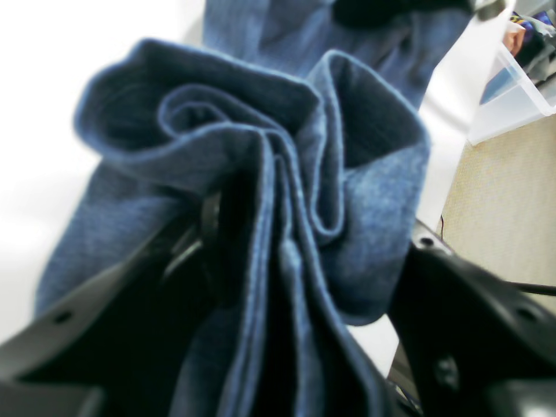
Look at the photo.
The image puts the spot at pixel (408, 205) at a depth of 8 cm.
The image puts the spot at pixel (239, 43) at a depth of 16 cm.
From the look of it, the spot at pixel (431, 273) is 7 cm from the camera.
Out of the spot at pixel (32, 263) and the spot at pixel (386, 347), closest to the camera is the spot at pixel (32, 263).
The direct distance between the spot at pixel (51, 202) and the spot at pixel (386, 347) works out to 25 cm.
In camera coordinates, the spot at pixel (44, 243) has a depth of 20 cm.
